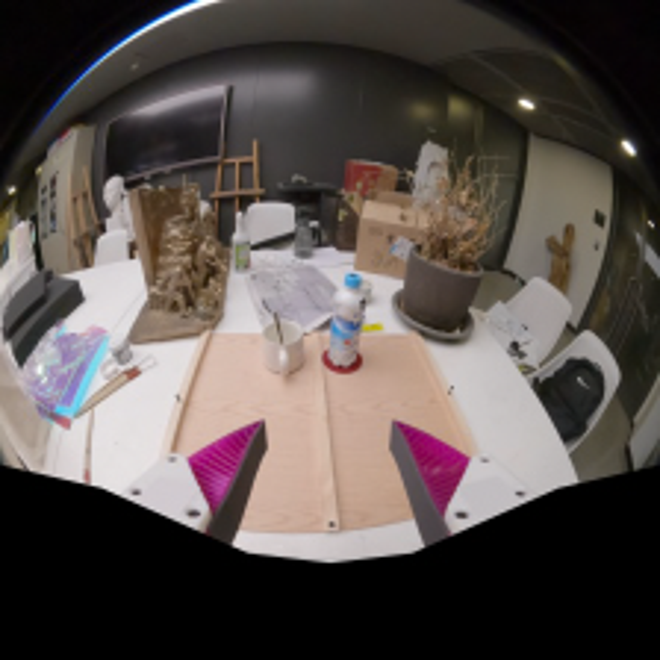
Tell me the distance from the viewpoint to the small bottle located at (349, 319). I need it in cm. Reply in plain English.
The camera sees the small bottle located at (349, 319) at a depth of 48.7 cm.
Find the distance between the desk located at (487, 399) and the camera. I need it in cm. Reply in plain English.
Seen from the camera, the desk located at (487, 399) lies at a depth of 51.3 cm.
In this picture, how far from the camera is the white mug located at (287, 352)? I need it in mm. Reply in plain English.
The white mug located at (287, 352) has a depth from the camera of 494 mm.
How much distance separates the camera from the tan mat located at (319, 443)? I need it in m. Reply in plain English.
Relative to the camera, the tan mat located at (319, 443) sits at a depth of 0.399 m.
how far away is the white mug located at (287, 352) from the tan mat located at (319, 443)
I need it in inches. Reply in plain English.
Going straight from the tan mat located at (319, 443) to the white mug located at (287, 352) covers 7.3 in.
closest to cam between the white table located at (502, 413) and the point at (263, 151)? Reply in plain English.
Of the white table located at (502, 413) and the point at (263, 151), the shallower in depth is the white table located at (502, 413).
